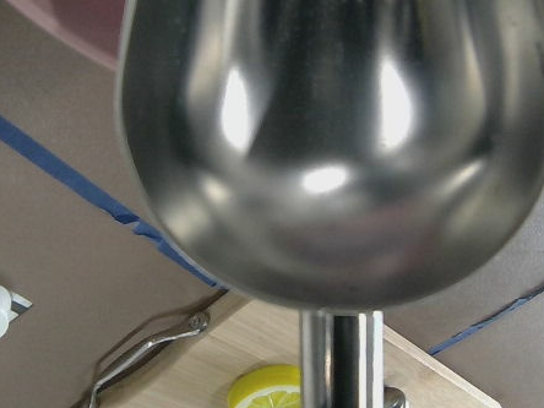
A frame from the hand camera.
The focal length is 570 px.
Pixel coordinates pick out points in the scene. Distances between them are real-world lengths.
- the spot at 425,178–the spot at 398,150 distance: 8 mm
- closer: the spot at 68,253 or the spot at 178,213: the spot at 178,213
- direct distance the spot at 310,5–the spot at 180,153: 37 mm
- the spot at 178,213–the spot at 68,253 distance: 217 mm
